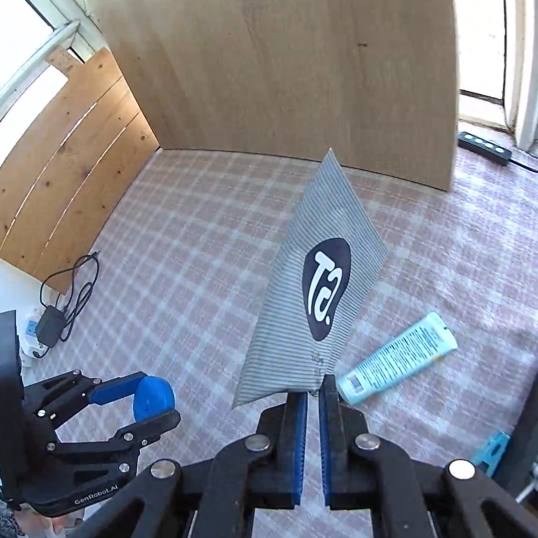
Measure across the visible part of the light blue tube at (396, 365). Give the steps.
Actual span ≈ 3.3 cm
Opposite edges: (384, 345), (405, 379)
Apparent span = √((405 − 384)² + (379 − 345)²) = 40 px
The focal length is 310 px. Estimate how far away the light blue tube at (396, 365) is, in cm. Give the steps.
Distance from the camera = focal length × actual span ÷ apparent span = 310 × 3.3 ÷ 40 = 25.6 cm
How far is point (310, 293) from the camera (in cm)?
11.6
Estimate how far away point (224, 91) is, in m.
0.323
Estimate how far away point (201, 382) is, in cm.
30.3
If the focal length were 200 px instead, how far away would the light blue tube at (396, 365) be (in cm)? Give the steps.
Distance from the camera = focal length × actual span ÷ apparent span = 200 × 3.3 ÷ 40 = 16.5 cm
